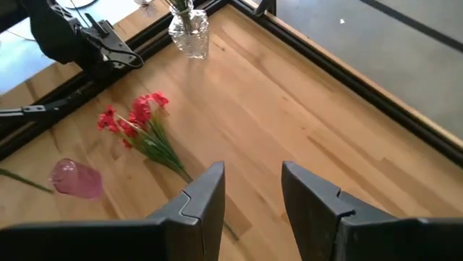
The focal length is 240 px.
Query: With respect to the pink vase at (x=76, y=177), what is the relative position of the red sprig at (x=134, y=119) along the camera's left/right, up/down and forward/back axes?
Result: Right 6.7 centimetres, then up 10.4 centimetres, then forward 7.6 centimetres.
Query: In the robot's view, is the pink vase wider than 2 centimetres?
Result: Yep.
